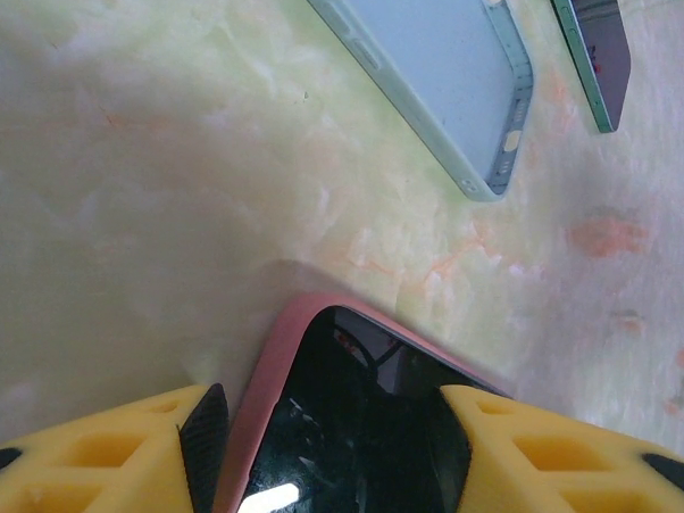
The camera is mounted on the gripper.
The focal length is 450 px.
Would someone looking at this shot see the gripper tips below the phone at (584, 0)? Yes.
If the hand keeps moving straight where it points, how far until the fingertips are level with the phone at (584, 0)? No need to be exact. 21 cm forward.
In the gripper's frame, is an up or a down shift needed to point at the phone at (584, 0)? Up.
